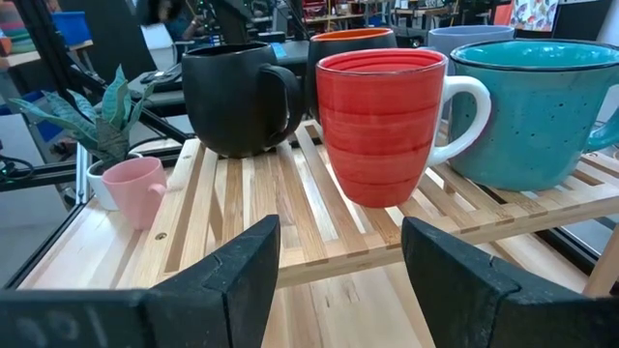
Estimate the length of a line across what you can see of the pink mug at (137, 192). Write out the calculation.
Real size ~ 9.2 cm
Opposite edges: (117, 205), (164, 177)
Size in the image = sqrt((164 - 117)**2 + (205 - 177)**2) = 55 px
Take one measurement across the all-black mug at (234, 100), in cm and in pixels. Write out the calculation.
Real size ~ 12.1 cm
Opposite edges: (187, 107), (301, 92)
Size in the image = sqrt((301 - 187)**2 + (107 - 92)**2) = 115 px
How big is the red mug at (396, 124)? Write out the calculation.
Real size ~ 11.8 cm
Opposite edges: (325, 136), (489, 109)
Size in the image = sqrt((489 - 325)**2 + (136 - 109)**2) = 166 px
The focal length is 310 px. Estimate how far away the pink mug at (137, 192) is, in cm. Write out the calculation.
Depth = focal length * real size / size in the image = 310 * 9.2 / 55 = 51.9 cm
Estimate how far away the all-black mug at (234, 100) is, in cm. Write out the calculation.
Depth = focal length * real size / size in the image = 310 * 12.1 / 115 = 32.6 cm
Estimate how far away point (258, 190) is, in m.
0.297
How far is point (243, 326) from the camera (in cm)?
6.9
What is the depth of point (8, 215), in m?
2.109
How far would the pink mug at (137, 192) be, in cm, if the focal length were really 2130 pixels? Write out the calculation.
Depth = focal length * real size / size in the image = 2130 * 9.2 / 55 = 356.3 cm
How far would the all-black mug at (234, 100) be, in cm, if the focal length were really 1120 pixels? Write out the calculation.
Depth = focal length * real size / size in the image = 1120 * 12.1 / 115 = 117.8 cm
